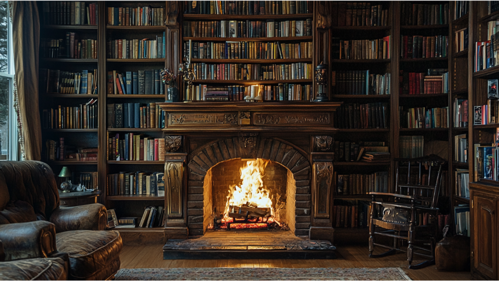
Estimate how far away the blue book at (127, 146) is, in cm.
387.1
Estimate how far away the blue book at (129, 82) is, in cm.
386.9
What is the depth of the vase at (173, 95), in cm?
356.4
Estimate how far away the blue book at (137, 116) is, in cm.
385.0
